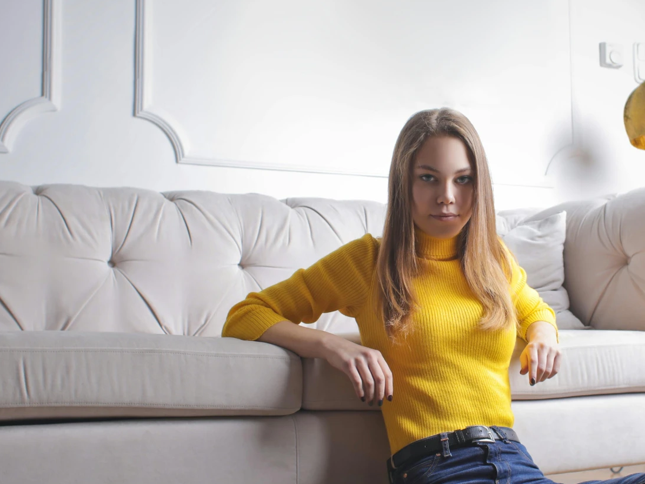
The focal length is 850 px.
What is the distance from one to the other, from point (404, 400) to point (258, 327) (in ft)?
0.94

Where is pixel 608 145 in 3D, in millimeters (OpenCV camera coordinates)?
(1037, -352, 2978)

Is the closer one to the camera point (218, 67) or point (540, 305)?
point (540, 305)

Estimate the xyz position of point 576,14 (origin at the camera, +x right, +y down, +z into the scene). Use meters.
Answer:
(0.92, -0.82, 2.99)

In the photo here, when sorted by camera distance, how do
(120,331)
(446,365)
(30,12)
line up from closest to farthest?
(446,365)
(120,331)
(30,12)

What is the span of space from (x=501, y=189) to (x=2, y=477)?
6.21 ft

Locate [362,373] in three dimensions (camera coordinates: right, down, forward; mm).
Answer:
(58, 184, 1186)

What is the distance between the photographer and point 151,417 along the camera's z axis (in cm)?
132

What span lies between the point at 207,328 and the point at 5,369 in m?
0.72

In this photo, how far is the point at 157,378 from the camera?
4.24 ft

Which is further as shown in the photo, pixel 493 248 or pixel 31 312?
pixel 31 312

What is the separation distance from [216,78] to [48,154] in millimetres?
494

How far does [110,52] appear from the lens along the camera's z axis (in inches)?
92.9

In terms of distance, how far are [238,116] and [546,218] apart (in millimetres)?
930

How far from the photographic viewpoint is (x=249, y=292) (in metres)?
1.94

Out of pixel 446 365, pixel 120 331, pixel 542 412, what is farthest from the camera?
pixel 120 331

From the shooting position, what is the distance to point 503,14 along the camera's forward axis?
286cm

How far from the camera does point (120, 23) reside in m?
2.38

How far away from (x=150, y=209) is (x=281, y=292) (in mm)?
684

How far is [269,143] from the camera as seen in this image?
2494 mm

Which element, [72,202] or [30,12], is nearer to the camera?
[72,202]

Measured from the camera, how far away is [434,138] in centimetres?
128

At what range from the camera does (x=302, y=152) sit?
2526mm
